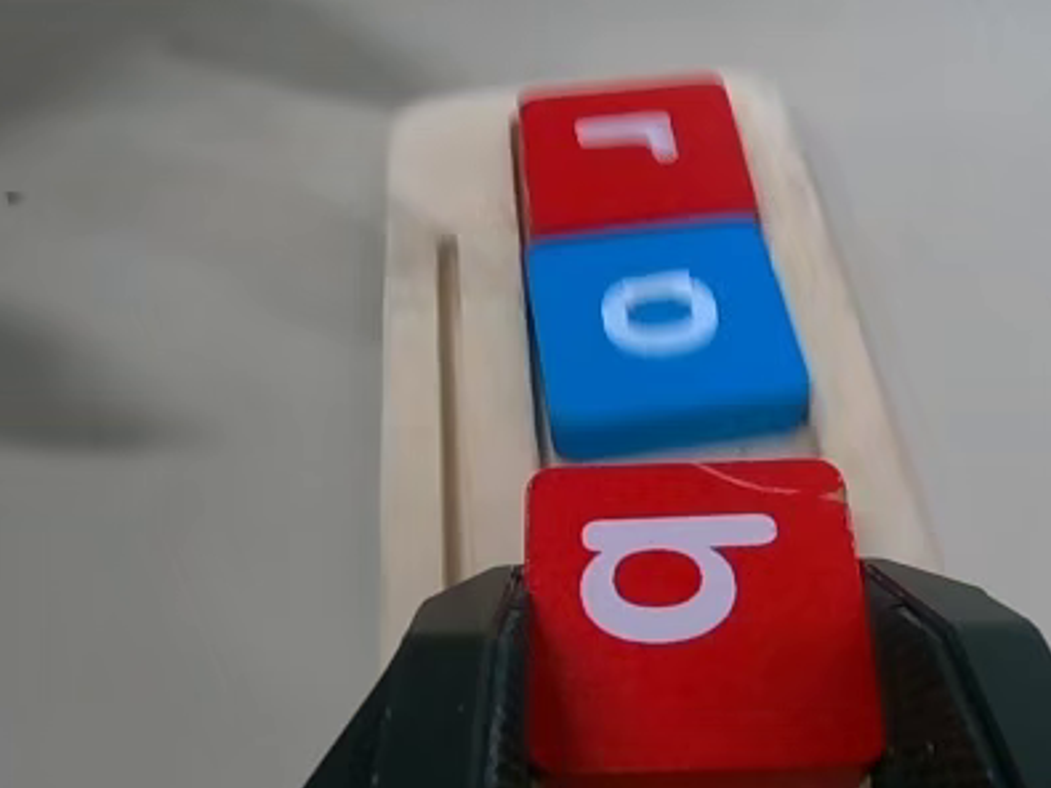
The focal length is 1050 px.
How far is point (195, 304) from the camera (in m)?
0.148
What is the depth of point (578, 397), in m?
0.123
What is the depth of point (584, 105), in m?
0.155
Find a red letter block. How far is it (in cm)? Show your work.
Position in the image: (618, 155)
Endpoints: (521, 168), (740, 144)
Apparent size = sqrt((740 - 521)**2 + (168 - 144)**2) = 220 px
True size ~ 3.1 cm
Distance from the camera = focal length * true size / apparent size = 1050 * 3.1 / 220 = 14.8 cm
